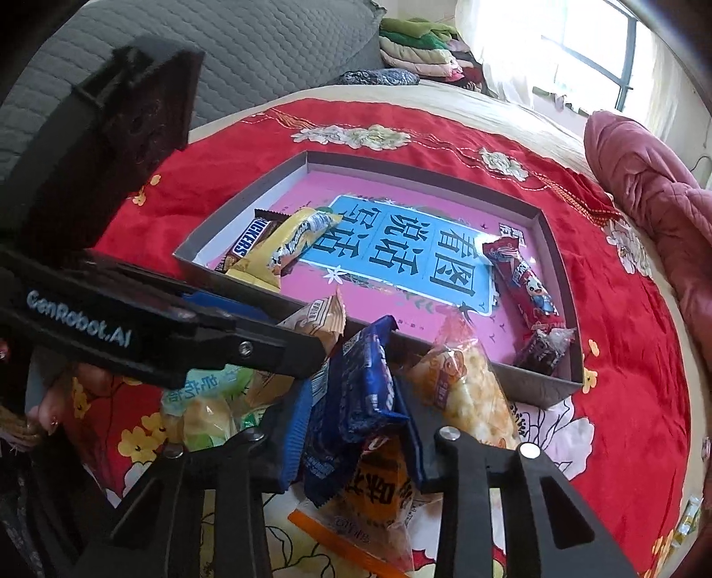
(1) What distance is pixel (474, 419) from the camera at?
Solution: ~9.8 centimetres
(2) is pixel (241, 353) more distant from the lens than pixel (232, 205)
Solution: No
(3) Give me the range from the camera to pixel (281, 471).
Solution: ~6.4 centimetres
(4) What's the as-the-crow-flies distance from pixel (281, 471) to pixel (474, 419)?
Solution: ~7.8 centimetres
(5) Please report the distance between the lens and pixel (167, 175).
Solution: ~29.4 centimetres
